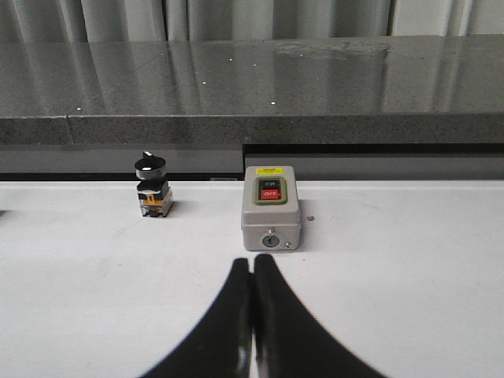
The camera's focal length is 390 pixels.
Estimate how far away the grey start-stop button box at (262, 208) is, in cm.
37.6
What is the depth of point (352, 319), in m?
0.32
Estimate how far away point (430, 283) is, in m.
0.35
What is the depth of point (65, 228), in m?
0.44
